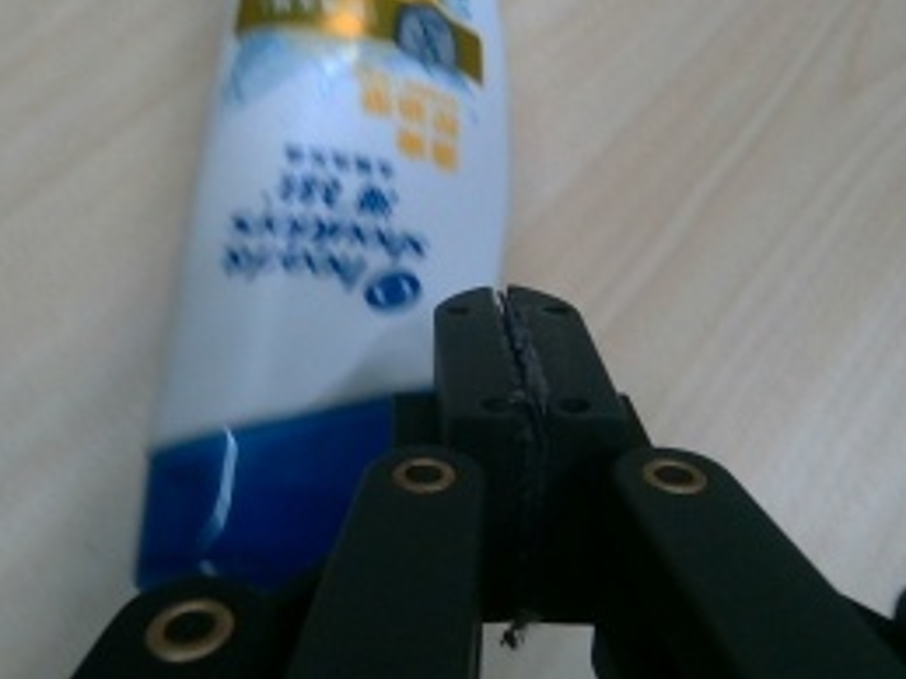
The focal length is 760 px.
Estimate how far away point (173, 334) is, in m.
0.14
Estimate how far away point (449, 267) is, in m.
0.14
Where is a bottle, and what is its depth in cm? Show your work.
Position in the image: (348, 218)
Edges: (195, 216), (499, 265)
Size in pixels = √((499 - 195)² + (265 - 216)²) = 308 px
True size ≈ 5.9 cm
Depth = focal length · true size / size in pixels = 760 · 5.9 / 308 = 14.6 cm
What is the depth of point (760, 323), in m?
0.17
